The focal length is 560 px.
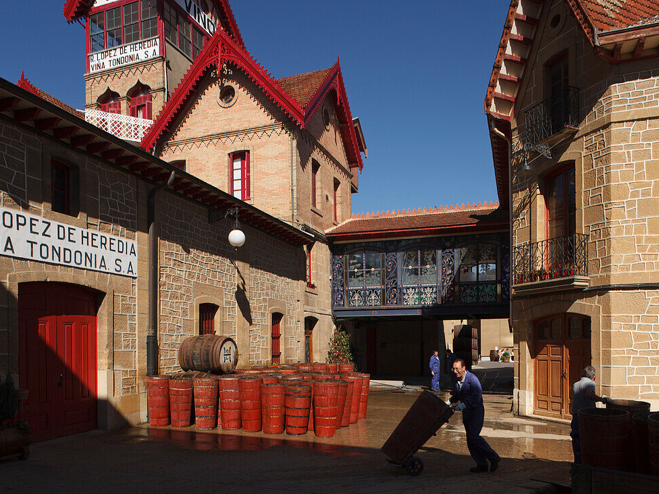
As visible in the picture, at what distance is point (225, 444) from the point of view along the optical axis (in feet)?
29.3

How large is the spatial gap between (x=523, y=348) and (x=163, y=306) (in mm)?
8073

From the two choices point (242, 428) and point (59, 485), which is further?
point (242, 428)

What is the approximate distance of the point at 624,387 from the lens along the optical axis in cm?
1031

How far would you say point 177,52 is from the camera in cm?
2486

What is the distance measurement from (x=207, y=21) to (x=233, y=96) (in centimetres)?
1048

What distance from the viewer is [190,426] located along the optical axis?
10369mm

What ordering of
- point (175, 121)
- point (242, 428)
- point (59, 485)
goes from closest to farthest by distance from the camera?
point (59, 485), point (242, 428), point (175, 121)

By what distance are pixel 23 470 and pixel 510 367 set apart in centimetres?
3101

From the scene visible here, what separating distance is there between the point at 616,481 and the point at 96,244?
832 centimetres

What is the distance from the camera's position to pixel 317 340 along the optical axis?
65.2 feet

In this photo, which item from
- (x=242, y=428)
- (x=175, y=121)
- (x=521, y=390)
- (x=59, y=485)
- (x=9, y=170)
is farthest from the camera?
(x=175, y=121)

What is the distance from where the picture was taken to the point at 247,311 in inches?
590

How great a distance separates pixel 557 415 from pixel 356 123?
16702 mm

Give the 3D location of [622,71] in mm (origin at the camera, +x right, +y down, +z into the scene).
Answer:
(5708, -3422, 10765)

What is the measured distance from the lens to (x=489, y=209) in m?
20.7

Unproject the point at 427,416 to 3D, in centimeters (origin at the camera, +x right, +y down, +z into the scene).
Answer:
(123, 214, 698)

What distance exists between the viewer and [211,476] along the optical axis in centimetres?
691

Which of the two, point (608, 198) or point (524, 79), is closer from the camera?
point (608, 198)

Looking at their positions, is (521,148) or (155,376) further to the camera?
(521,148)

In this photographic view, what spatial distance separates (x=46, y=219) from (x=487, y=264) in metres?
14.1

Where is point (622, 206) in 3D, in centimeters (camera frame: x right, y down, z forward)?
(563, -78, 1063)

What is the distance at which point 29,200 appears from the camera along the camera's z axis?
8.33m
